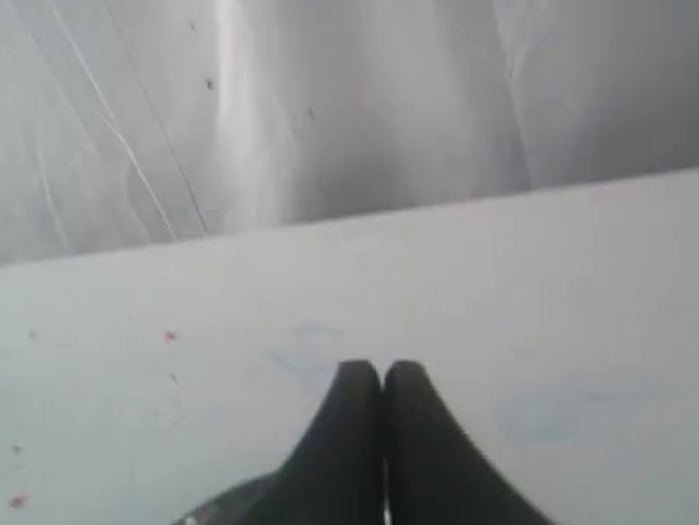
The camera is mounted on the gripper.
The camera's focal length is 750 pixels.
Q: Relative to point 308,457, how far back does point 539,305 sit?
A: 20.9 inches
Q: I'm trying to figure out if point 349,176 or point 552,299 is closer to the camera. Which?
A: Point 552,299
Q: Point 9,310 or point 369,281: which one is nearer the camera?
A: Point 369,281
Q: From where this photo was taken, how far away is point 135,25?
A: 28.7 inches
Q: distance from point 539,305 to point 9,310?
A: 21.8 inches
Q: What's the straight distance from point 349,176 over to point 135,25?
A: 10.3 inches
